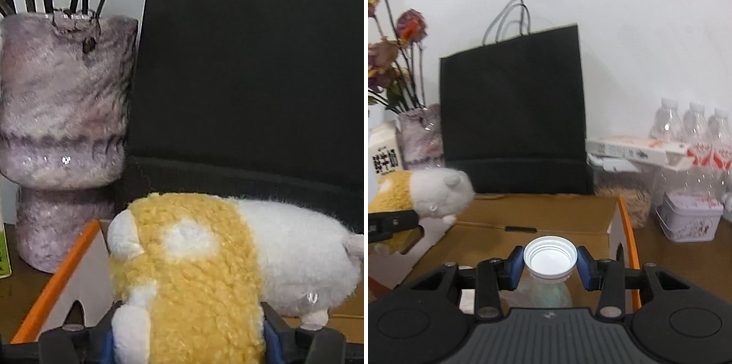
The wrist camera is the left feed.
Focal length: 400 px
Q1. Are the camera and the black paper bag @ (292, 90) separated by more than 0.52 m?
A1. nope

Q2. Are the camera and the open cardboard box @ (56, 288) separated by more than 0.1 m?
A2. yep

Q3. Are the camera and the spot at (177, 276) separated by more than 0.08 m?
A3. yep

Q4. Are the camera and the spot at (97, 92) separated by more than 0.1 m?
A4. yep

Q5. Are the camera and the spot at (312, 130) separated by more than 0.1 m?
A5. yep

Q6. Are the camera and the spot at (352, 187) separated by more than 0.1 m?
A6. yep

